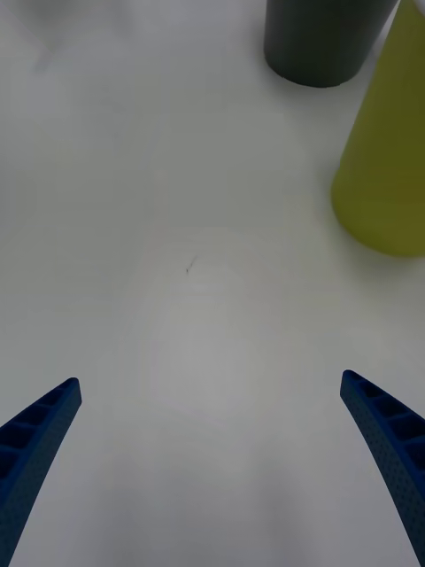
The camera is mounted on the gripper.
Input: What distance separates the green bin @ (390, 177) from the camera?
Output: I'd estimate 12.1 in.
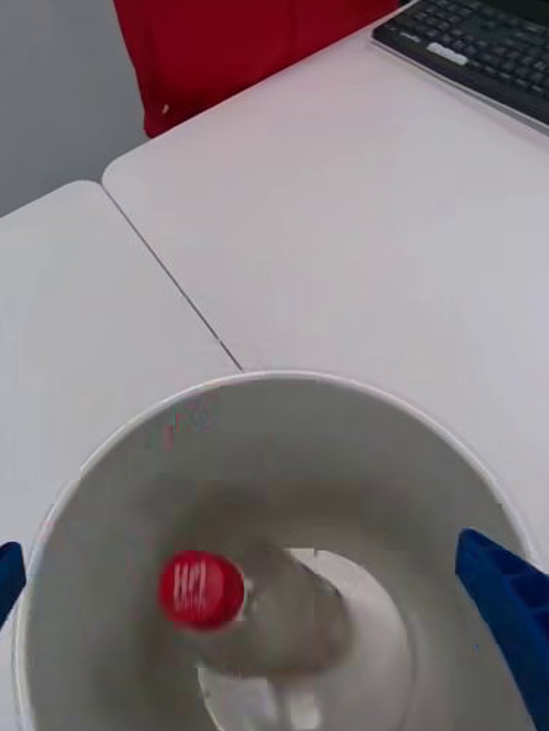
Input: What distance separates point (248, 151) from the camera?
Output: I'd estimate 28.3 in.
